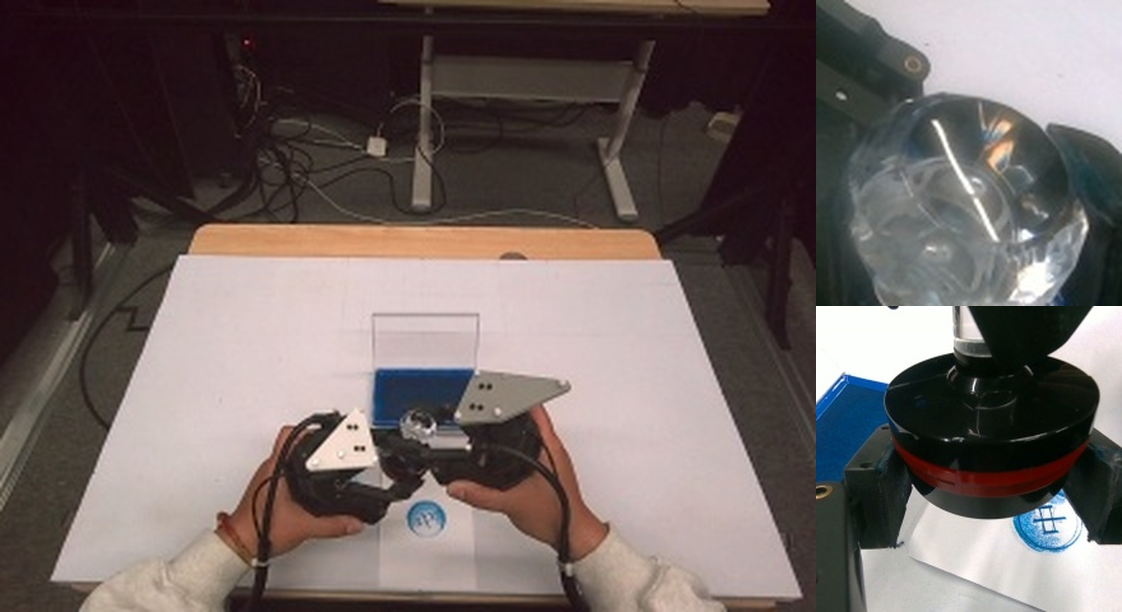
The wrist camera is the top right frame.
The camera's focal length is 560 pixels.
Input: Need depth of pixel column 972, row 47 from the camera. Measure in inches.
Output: Estimated at 15.6 inches.
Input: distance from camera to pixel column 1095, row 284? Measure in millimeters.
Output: 83 millimeters.
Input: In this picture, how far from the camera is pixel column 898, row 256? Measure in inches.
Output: Roughly 3.0 inches.
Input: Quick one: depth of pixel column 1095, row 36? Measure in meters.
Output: Around 0.419 meters.
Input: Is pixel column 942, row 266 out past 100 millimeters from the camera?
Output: nope
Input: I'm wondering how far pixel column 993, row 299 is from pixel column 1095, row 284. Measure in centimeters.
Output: They're about 1.6 centimeters apart.
